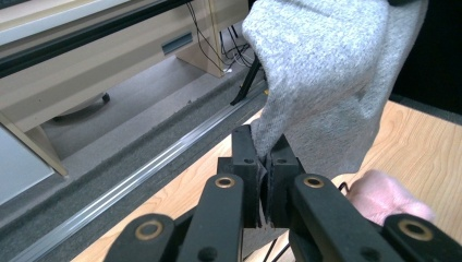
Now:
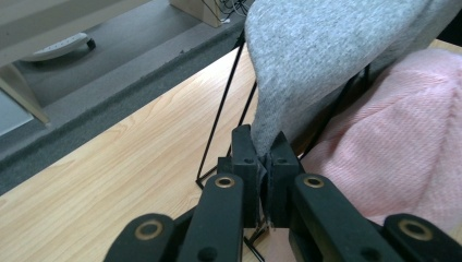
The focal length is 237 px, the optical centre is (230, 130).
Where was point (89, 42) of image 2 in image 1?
[105, 96]
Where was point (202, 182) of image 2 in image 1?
hidden
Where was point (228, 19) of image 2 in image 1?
[230, 69]
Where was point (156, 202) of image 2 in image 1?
out of view
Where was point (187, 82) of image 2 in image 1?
[208, 155]
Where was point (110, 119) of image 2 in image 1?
[125, 169]
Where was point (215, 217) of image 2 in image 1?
on the gripper
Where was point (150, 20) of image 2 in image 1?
[159, 72]
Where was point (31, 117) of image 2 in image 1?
[52, 171]
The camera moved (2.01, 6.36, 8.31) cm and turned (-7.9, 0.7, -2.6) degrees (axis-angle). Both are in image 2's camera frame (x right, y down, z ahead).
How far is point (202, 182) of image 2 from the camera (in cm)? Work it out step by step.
In image 1: hidden, so can't triangulate
Depth ~ 28.7 cm
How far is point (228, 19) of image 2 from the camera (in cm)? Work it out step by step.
In image 1: (230, 69)
Lens distortion: small
Corrected for the turn = (230, 69) rotated by (7.9, -0.7, 2.6) degrees = (231, 33)
Disparity in y = 33 - 19 = 14 px
Pixels from centre = 33 - 130 = -97 px
Depth = (focal length * move down - pixels from centre * move ahead) / disparity = (237 * 6.36 - (-97) * 8.31) / 14 = (1507.32 - (-806.07)) / 14 = 2313.39 / 14 = 165.2 cm
